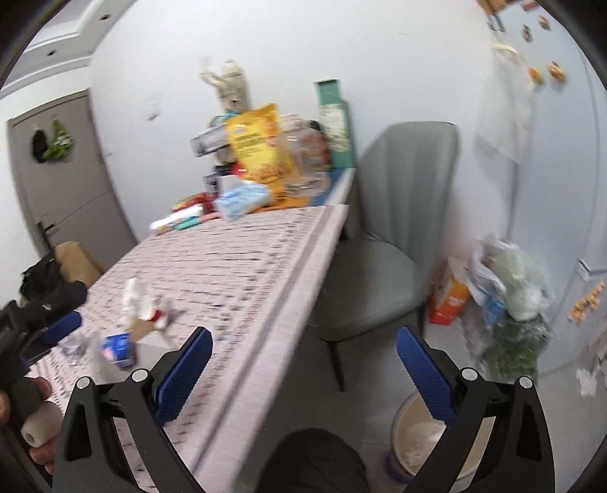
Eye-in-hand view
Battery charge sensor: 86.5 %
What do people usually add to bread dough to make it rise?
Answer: Yeast
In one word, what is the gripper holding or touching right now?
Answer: Nothing
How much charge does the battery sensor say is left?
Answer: 86.5 %
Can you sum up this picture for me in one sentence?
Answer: A gripper with two blue-padded fingers is in a home beside a cluttered, cloth-covered table and a grey chair.
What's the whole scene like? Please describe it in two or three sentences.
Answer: A long table with a patterned cloth runs along a white wall, with packets, a jar and a tall green box crowded at its far end. A grey padded chair stands beside it, with plastic bags and an orange box on the floor to the right. A grey door is on the left, and a pale cabinet or fridge dotted with small ornaments is on the right.
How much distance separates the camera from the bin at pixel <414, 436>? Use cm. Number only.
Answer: 45.6
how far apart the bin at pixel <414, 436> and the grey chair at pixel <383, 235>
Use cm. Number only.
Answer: 72.9
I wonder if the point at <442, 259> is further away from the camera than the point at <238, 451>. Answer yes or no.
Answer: yes
